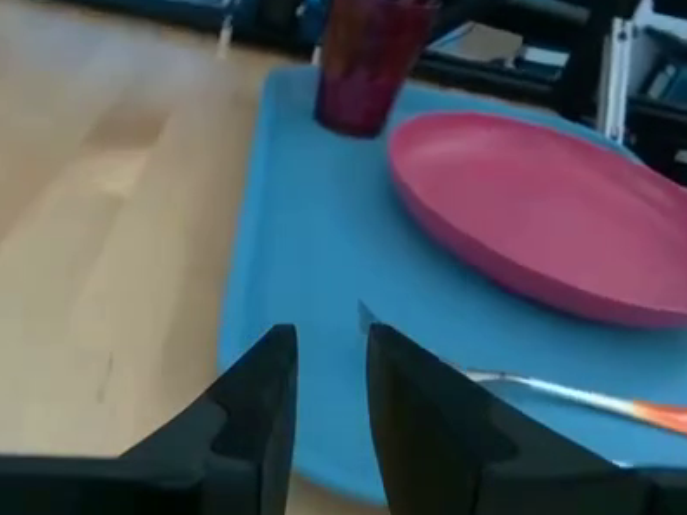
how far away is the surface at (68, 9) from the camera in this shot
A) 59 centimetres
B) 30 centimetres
A

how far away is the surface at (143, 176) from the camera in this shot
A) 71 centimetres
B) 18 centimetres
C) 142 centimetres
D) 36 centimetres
D

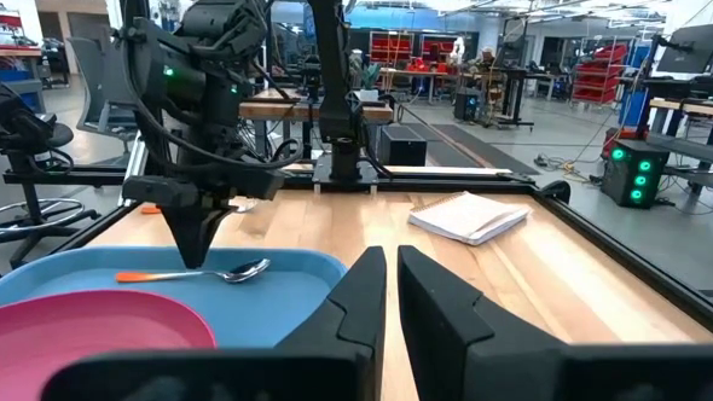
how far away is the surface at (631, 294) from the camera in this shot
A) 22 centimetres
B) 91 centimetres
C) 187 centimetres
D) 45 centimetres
D

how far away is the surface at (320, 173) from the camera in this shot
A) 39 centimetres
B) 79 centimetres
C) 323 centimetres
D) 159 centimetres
B

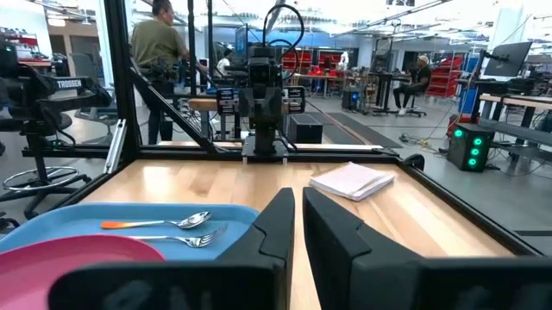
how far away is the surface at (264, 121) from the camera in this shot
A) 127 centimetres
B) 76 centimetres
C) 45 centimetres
B

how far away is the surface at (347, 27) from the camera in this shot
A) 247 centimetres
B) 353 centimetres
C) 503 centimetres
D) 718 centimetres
C

